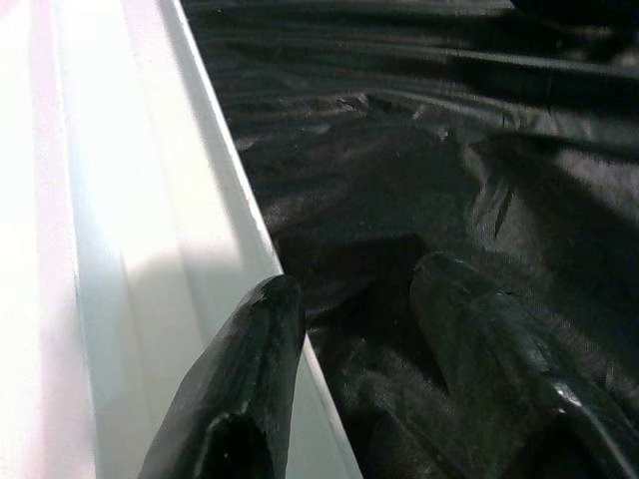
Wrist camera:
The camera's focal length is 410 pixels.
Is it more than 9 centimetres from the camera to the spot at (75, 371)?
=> yes
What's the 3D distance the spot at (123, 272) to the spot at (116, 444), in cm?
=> about 6.0 centimetres
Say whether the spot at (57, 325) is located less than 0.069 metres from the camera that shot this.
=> no
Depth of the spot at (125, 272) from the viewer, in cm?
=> about 14.7 centimetres
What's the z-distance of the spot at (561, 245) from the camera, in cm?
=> about 13.3 centimetres
